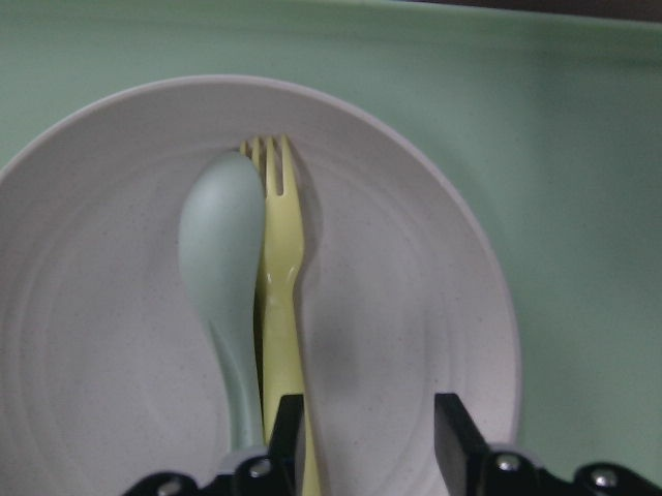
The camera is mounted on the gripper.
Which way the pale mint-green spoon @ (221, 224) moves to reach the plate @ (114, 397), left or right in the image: left.
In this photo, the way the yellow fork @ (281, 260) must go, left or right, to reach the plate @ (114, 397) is left.
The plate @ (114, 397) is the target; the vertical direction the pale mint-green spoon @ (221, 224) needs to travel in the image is down.
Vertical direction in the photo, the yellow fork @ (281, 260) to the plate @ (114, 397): down.
